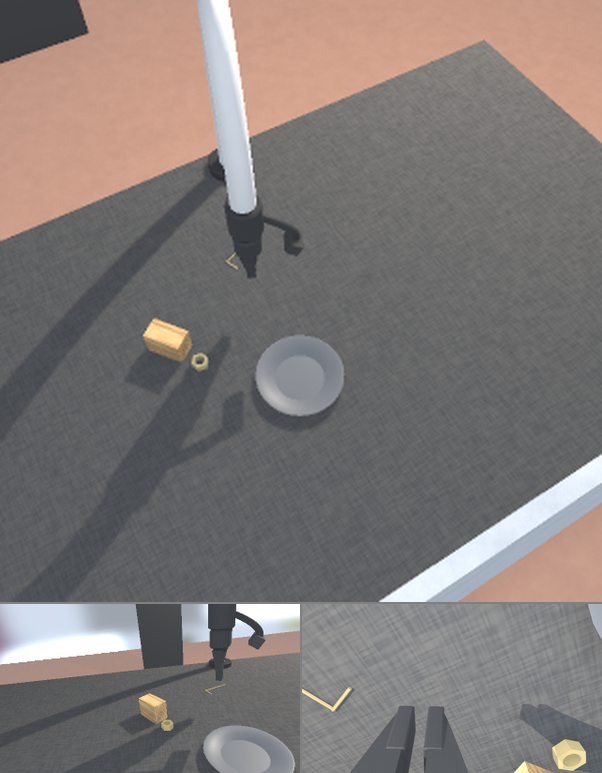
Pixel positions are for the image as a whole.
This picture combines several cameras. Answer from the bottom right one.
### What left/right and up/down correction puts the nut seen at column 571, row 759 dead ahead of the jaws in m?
0.132 to the right and 0.109 down

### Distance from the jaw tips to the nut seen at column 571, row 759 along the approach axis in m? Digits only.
0.076

